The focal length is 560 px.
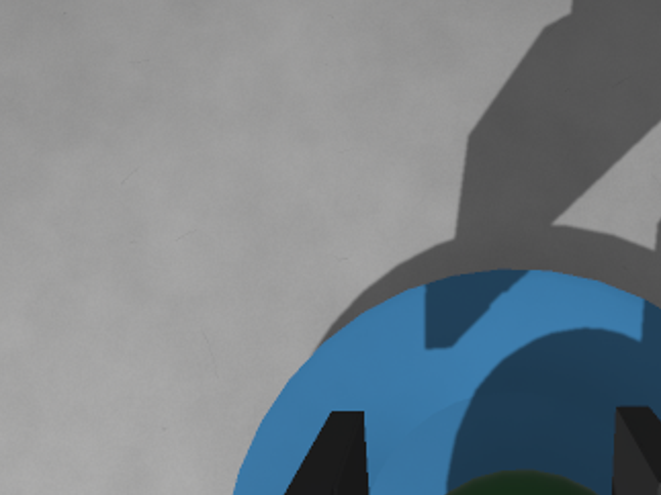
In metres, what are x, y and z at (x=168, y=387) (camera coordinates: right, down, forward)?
(-0.048, 0.044, 0.191)

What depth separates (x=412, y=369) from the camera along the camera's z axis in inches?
6.25

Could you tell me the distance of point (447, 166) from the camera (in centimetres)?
17.8

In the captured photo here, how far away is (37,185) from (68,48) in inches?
1.99

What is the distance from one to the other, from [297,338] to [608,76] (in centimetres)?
13.2

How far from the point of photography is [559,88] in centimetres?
17.2

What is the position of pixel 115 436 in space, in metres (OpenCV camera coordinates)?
(-0.064, 0.059, 0.193)

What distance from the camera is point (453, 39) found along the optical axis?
0.19m

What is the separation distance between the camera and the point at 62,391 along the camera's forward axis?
0.20m

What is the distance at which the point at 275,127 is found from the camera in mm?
198

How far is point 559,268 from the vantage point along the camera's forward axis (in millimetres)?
162

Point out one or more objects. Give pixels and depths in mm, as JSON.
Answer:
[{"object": "plate", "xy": [516, 406], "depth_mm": 155}]

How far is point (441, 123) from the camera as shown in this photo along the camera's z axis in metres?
0.18
